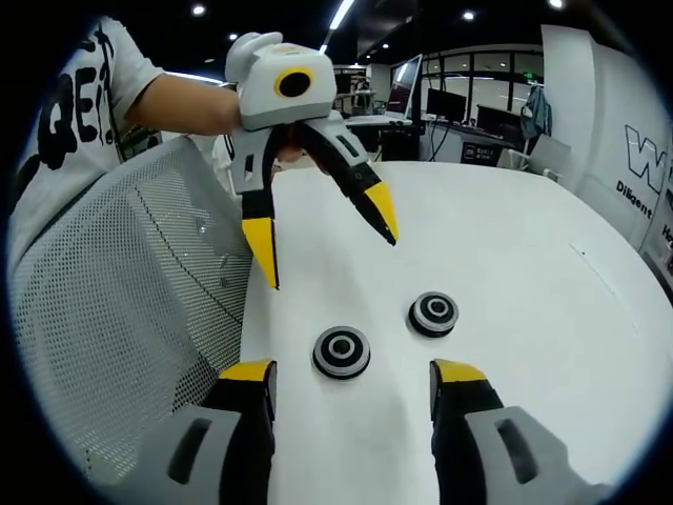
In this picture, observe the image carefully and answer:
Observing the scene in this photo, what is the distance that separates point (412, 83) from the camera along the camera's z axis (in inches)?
20.38

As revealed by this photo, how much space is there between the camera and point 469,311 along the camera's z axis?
0.633ft

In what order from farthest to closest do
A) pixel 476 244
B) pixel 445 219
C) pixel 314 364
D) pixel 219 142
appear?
pixel 219 142 → pixel 445 219 → pixel 476 244 → pixel 314 364

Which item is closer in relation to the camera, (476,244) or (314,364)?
(314,364)

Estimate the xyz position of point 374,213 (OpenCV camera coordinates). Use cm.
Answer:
(2.1, -3.5, 16.5)

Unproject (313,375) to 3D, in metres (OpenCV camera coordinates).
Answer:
(-0.026, 0.090, 0.155)

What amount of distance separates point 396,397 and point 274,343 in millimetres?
110

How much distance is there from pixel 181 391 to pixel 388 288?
235mm

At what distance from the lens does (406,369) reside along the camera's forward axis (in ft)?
0.508

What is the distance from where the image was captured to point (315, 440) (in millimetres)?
114

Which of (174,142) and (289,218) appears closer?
(174,142)

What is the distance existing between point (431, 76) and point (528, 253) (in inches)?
213.27

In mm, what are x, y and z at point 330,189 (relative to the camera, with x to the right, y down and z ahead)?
(-33, -136, 423)

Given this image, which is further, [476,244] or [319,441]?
[476,244]

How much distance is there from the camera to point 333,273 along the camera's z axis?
0.243m

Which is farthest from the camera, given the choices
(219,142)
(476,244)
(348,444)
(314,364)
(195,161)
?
(219,142)

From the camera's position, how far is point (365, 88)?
3.666 metres

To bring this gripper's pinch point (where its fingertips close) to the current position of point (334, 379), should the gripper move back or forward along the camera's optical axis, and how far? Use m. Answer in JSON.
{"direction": "forward", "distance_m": 0.026}

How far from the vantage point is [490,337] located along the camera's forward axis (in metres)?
0.168

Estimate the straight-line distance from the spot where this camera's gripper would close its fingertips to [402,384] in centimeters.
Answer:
5.3

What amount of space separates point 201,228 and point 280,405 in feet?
0.682

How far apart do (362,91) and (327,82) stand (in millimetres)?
4366

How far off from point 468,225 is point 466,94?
14.698ft

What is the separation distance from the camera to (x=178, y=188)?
0.194m

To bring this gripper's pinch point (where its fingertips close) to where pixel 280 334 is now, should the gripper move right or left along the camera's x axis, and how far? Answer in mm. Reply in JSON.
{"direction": "left", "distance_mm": 64}

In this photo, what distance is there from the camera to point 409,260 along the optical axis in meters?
0.255

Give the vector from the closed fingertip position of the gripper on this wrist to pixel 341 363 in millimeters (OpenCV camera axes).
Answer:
(-8, 12, 19)
